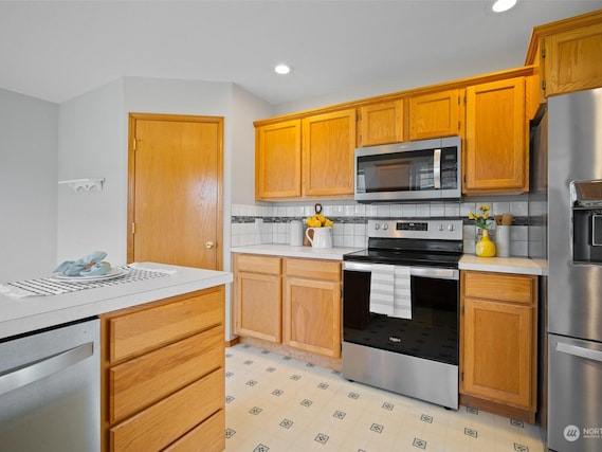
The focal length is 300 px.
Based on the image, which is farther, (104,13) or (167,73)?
(167,73)

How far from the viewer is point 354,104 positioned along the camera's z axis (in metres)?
2.57

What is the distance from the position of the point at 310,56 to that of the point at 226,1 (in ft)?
2.59

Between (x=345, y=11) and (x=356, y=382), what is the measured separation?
8.17 feet

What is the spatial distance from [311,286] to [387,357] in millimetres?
740

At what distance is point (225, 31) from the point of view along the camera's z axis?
2.10 m

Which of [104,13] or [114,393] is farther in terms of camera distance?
[104,13]

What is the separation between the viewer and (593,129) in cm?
142

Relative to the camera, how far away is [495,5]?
1781 millimetres

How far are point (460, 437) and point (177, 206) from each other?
2696mm

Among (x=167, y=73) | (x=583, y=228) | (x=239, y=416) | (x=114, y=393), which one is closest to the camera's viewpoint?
(x=114, y=393)

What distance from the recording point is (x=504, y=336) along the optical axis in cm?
176

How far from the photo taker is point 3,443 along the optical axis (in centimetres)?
78

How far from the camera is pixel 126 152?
9.06ft

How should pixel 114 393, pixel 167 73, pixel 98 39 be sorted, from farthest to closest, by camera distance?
1. pixel 167 73
2. pixel 98 39
3. pixel 114 393

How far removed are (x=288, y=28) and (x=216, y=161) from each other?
131cm

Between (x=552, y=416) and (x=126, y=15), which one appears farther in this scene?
(x=126, y=15)

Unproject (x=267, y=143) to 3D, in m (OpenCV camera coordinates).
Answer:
(-0.34, -0.83, 3.09)

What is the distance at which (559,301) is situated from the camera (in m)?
1.49

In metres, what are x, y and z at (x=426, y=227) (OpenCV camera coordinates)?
(1.03, 0.01, 2.49)

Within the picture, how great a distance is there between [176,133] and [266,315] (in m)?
1.85

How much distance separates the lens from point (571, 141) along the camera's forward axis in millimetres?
1462

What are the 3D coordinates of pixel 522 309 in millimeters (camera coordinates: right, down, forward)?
(1251, 473, 1715)
